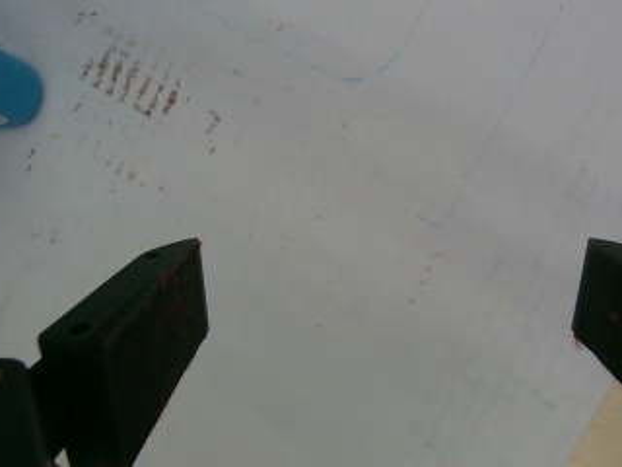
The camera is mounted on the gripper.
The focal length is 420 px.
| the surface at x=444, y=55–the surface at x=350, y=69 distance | 6.3 centimeters |
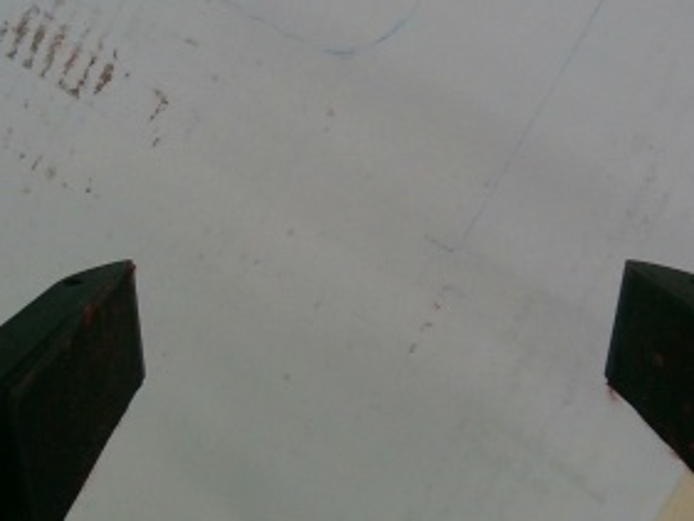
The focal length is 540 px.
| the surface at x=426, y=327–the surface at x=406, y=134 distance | 9.5 centimeters |
